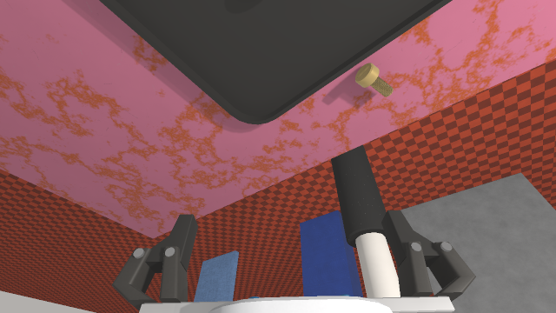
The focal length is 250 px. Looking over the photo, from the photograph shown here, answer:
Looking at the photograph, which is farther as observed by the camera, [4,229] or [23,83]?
[4,229]

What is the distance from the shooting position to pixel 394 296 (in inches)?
15.05

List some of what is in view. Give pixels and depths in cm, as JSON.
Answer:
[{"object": "bolt", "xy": [372, 79], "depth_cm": 24.6}]

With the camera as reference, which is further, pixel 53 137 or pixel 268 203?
pixel 268 203

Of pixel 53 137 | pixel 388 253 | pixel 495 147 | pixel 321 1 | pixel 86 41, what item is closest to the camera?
pixel 321 1

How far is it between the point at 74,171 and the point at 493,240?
167.5cm

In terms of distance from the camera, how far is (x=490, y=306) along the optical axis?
1.10 m

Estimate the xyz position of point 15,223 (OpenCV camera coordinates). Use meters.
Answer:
(-1.910, 0.483, 1.797)

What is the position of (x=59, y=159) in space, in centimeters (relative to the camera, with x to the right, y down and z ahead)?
(-32.4, 0.4, 36.6)

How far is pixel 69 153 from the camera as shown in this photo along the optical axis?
0.36 meters

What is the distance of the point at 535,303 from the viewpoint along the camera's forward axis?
103.0cm

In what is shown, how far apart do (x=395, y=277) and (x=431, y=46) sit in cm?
35.2

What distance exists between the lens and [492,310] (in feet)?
3.58

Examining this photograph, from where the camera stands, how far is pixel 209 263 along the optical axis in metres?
2.14

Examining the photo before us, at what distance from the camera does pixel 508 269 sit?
3.737 feet

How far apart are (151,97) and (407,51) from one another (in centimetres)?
28.4

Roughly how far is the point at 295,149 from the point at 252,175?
8.5 cm

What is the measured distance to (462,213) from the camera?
138.0 centimetres
